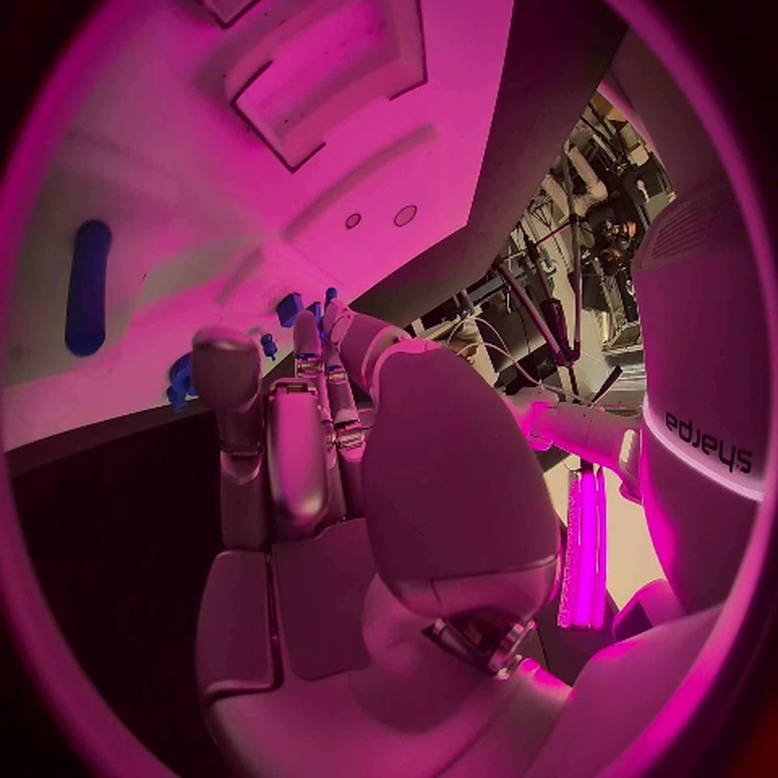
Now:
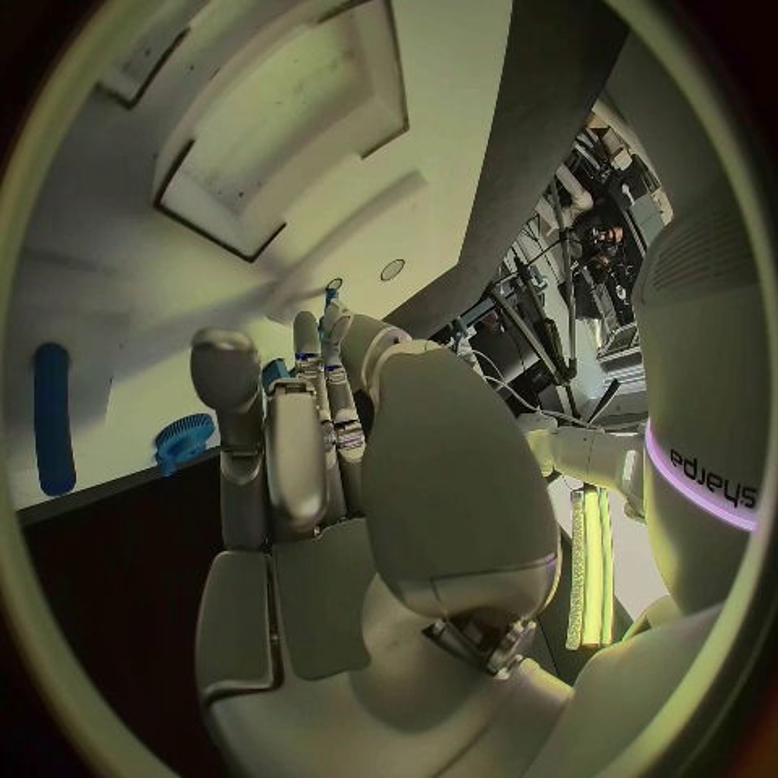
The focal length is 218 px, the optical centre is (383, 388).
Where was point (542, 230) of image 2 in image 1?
[554, 217]
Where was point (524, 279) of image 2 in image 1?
[533, 260]
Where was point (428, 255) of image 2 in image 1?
[439, 209]
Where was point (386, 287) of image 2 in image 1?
[398, 234]
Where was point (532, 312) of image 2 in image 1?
[540, 293]
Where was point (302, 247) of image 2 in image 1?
[332, 176]
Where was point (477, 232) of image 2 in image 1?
[485, 195]
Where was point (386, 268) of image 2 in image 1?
[400, 212]
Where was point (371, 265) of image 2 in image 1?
[387, 207]
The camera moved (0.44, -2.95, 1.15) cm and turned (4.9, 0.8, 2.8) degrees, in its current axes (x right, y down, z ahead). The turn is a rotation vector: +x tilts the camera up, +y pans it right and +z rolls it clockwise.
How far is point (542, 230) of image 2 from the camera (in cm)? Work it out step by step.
Match in image 1: (554, 217)
Lens distortion: too large to triangulate
Estimated depth: about 218.3 cm
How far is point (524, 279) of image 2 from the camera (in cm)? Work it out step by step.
Match in image 1: (533, 260)
Lens distortion: too large to triangulate
Estimated depth: about 59.4 cm
